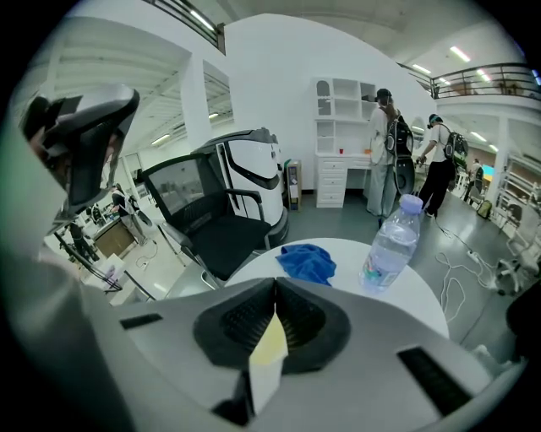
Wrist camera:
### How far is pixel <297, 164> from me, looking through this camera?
149 centimetres

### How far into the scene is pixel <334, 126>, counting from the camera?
152 centimetres

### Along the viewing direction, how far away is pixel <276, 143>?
163 centimetres

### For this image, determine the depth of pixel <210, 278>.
100 centimetres

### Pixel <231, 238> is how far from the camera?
77 centimetres

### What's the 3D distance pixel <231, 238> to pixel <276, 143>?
146 centimetres

